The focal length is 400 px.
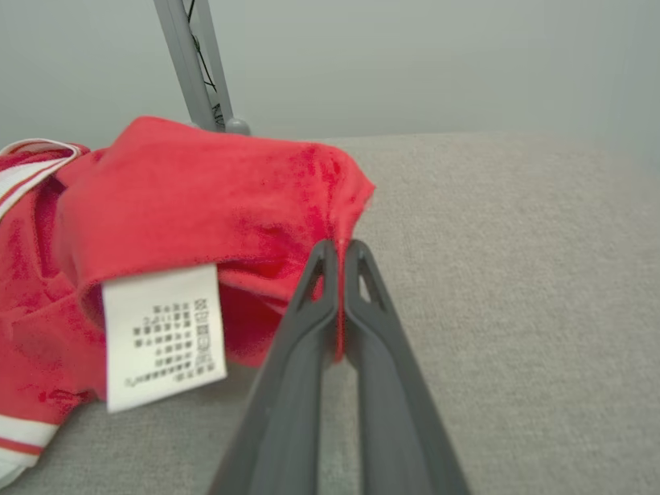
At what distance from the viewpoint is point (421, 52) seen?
0.585 m

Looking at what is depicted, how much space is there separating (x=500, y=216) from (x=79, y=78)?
0.649 m

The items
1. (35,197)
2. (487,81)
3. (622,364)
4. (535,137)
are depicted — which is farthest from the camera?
(487,81)

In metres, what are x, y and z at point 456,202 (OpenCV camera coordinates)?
(0.093, -0.033, 0.285)

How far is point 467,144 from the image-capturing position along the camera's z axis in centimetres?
35.8

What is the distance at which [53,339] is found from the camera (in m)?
0.180

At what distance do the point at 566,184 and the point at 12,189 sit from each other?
373mm

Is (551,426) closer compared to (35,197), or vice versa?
(551,426)

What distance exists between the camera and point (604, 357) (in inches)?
7.60

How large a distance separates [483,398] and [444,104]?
568 mm

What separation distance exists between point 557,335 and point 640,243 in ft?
0.361

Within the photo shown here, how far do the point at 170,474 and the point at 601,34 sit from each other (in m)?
0.749

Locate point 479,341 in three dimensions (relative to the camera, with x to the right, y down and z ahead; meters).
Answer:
(0.077, 0.048, 0.202)

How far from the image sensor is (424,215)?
0.901ft

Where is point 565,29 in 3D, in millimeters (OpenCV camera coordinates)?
(354, -328, 556)

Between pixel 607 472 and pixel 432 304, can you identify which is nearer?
pixel 607 472

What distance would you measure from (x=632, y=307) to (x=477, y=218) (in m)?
0.103

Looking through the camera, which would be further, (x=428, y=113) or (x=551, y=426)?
(x=428, y=113)

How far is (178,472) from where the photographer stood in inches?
6.58

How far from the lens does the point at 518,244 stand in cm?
25.2

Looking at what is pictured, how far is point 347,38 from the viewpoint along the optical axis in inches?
22.55

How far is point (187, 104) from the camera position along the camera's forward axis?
0.638 metres

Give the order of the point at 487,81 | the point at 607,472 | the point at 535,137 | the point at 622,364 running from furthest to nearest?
the point at 487,81 > the point at 535,137 > the point at 622,364 > the point at 607,472
